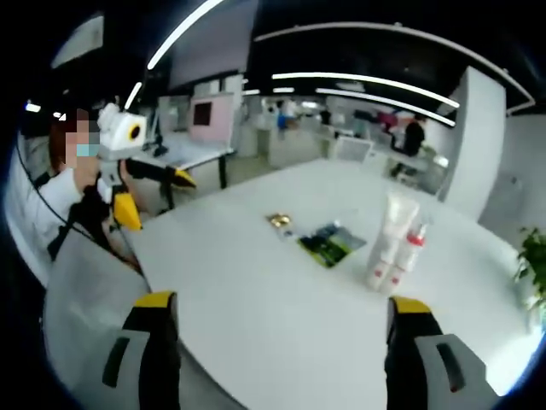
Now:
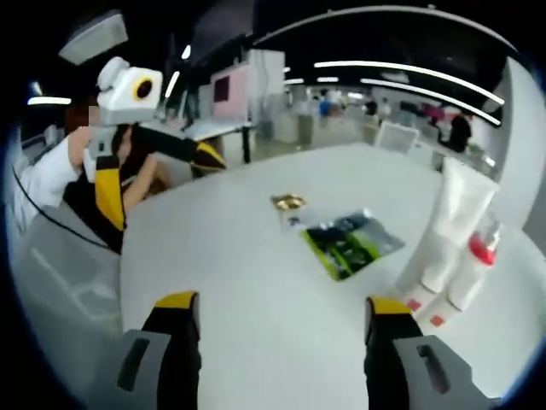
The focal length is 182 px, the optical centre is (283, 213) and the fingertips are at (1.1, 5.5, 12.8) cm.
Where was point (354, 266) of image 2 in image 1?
[335, 258]
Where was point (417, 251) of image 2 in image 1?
[375, 245]
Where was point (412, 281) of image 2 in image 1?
[375, 260]
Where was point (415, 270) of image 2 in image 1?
[376, 254]
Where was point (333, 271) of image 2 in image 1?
[323, 263]
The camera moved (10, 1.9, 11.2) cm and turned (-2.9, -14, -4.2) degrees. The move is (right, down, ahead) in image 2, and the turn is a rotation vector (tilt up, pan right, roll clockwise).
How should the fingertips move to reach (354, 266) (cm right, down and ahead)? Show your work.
Match in image 1: (335, 258)
Lens distortion: small
Without the rotation = (335, 258) rotated by (2.9, 14, 4.2) degrees = (383, 258)
Disparity in x = 383 − 354 = 29 px
Pixels from centre = 383 − 283 = 100 px
Depth = (focal length × move right − pixels from centre × move ahead) ÷ disparity = (182 × 10 − 100 × 11.2) ÷ 29 = (1820 − 1120) ÷ 29 = 700 ÷ 29 = 24.1 cm
Right of the camera ≈ 10.2 cm
Down from the camera ≈ 7.6 cm
From the fingertips = (right, down, depth) − fingertips = (10.2, 7.6, 24.1) − (1.1, 5.5, 12.8) = (9.1, 2.1, 11.3) cm
Between the fingers? no
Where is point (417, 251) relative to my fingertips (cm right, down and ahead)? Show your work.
Match in image 1: (375, 245)
Lens distortion: too large to triangulate
Depth ≈ 15.7 cm
Right of the camera ≈ 14.8 cm
Down from the camera ≈ 4.2 cm
From the fingertips = (right, down, depth) − fingertips = (14.8, 4.2, 15.7) − (1.1, 5.5, 12.8) = (13.7, -1.3, 2.9) cm
Between the fingers? no
